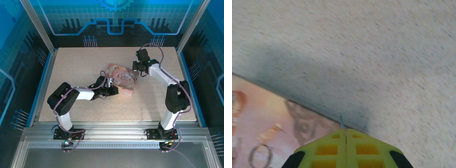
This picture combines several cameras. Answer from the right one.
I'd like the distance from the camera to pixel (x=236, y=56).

~279 mm

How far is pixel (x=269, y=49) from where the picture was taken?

~273 mm

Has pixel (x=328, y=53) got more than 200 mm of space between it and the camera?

Yep

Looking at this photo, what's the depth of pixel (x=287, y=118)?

~153 mm

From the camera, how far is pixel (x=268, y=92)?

~163 mm

